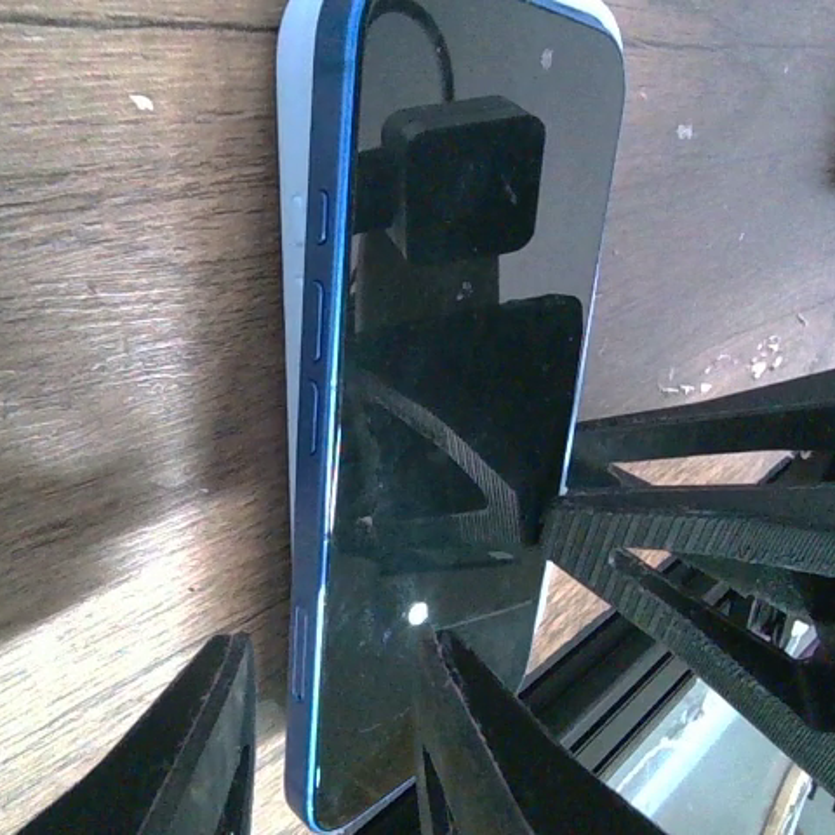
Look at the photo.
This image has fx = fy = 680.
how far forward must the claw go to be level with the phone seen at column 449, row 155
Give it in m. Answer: 0.039 meters
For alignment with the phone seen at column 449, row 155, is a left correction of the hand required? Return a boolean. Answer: False
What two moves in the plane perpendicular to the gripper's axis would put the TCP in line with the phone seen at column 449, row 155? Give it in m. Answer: 0.017 meters right; 0.065 meters up
